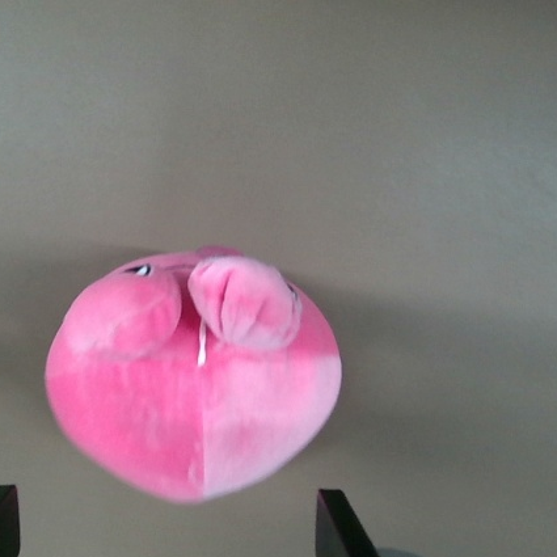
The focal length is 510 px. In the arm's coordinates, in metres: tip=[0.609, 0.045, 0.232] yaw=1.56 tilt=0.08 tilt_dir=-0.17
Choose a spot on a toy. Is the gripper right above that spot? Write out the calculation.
Toy: at (193, 366)
Spot straight below the gripper: (185, 397)
Error right in the picture ≈ 0.004 m
Error up in the picture ≈ 0.017 m
Picture right, in the arm's axes = (cos(yaw), sin(yaw)) = (cos(1.56), sin(1.56)) = (0.011, 1.000)
Picture up, in the arm's axes = (-sin(yaw), cos(yaw)) = (-1.000, 0.011)
Move = error right · picture right + error up · picture up = 0.004 · (0.011, 1.000) + 0.017 · (-1.000, 0.011) = (-0.017, 0.004) m
Target = tip + move = (0.609, 0.045) + (-0.017, 0.004) = (0.592, 0.049) m
Distance to move = √((-0.017)² + 0.004²) = 0.017 m
Lined up (within 0.02 m)? 0.017 < 0.02, so yes
